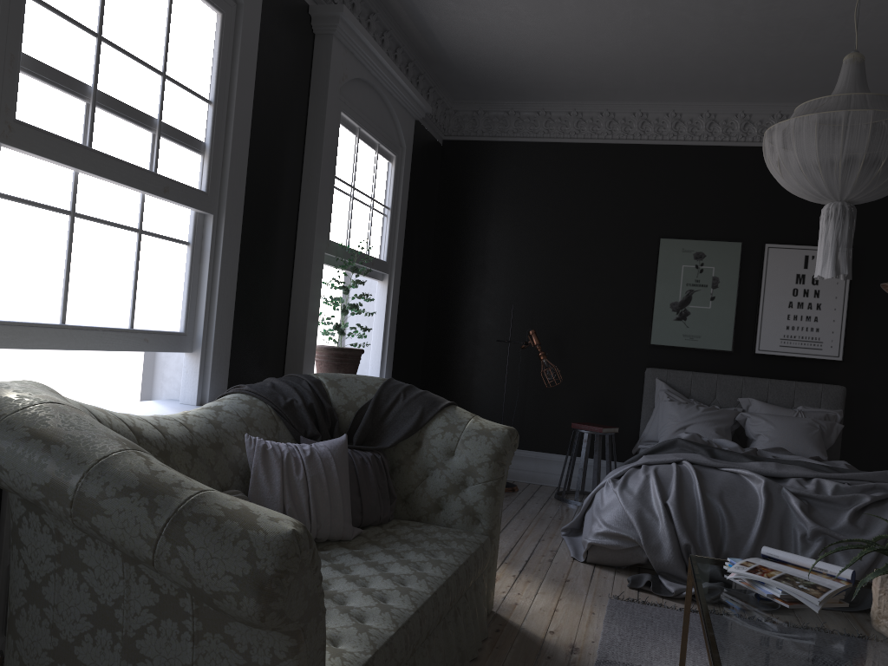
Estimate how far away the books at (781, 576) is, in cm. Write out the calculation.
Edges: (736, 563), (834, 590)
True size ≈ 36.5 cm
Size in the image = √((834 − 736)² + (590 − 563)²) = 102 px
Focal length ≈ 770 px
Distance = focal length × true size / size in the image = 770 × 36.5 / 102 = 275.5 cm
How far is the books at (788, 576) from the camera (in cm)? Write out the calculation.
Edges: (731, 563), (843, 595)
True size ≈ 40.6 cm
Size in the image = √((843 − 731)² + (595 − 563)²) = 116 px
Distance = focal length × true size / size in the image = 770 × 40.6 / 116 = 269.5 cm
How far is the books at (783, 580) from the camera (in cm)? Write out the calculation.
Edges: (735, 565), (826, 593)
True size ≈ 33.5 cm
Size in the image = √((826 − 735)² + (593 − 565)²) = 95 px
Distance = focal length × true size / size in the image = 770 × 33.5 / 95 = 271.5 cm
